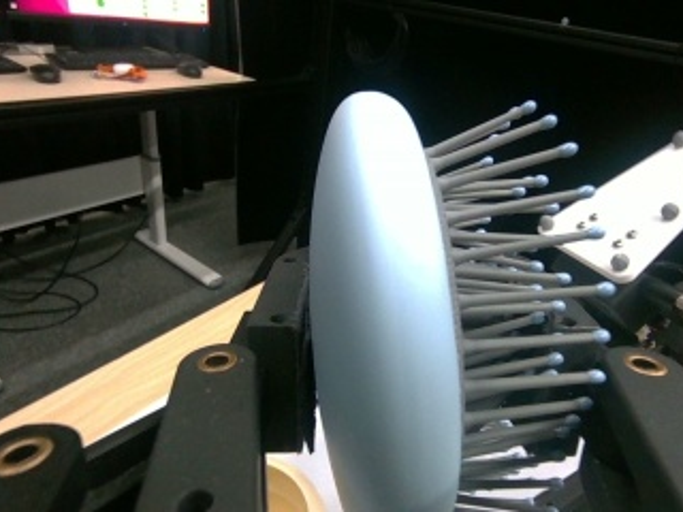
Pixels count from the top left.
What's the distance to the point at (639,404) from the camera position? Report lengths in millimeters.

~64 mm.

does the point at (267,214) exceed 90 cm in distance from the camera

Yes.

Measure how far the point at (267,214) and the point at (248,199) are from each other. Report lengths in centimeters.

~9.2 cm.

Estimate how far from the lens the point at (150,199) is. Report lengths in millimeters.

~1748 mm.

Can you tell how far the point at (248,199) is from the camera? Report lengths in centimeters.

~171.6 cm.

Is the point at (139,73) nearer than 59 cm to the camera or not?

No.

